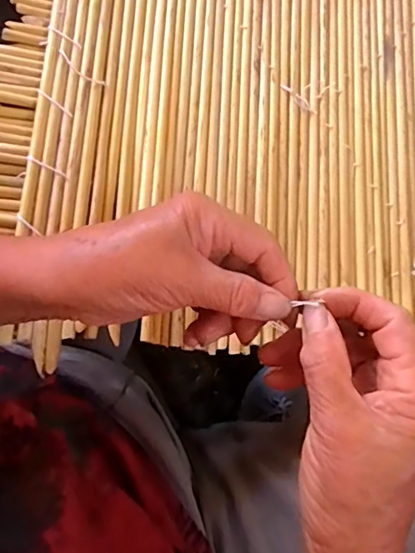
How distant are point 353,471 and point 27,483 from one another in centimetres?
16.9

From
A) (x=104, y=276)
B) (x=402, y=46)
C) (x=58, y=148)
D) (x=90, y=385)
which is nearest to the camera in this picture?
(x=104, y=276)

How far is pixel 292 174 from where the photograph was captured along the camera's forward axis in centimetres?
40.6

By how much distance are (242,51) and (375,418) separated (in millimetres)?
314

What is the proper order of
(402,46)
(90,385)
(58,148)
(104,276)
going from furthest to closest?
(402,46) → (90,385) → (58,148) → (104,276)

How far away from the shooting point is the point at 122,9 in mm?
379

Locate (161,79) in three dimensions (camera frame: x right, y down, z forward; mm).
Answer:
(-38, -163, 380)

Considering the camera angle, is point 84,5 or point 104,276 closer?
point 104,276

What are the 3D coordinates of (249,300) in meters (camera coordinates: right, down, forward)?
(0.020, 0.009, 0.246)

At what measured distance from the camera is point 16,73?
36.0cm

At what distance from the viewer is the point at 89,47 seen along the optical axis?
366 mm

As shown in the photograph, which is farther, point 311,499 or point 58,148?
point 58,148

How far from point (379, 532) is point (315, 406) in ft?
0.16

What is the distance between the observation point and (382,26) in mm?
445

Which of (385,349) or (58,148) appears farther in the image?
(58,148)

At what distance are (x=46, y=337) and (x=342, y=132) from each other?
296 mm

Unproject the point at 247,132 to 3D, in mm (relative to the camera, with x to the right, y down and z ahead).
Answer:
(33, -122, 398)

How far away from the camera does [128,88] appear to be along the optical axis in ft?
1.22

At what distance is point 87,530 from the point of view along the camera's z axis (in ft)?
0.96

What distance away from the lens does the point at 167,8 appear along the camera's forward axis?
0.39 m

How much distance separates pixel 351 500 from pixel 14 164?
0.29 m

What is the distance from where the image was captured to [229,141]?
0.39m

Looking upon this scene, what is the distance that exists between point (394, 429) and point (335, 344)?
40mm
